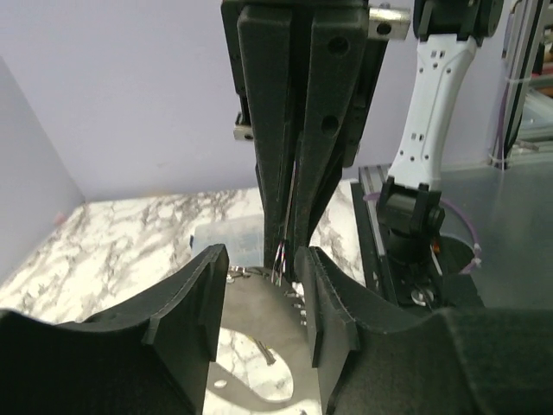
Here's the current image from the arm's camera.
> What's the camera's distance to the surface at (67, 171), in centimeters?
88.3 cm
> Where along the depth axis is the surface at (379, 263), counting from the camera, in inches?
22.4 in
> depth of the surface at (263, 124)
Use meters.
0.155 m
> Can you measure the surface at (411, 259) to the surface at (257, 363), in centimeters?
28.1 cm
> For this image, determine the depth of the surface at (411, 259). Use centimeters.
53.1 cm
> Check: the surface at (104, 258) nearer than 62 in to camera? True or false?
True
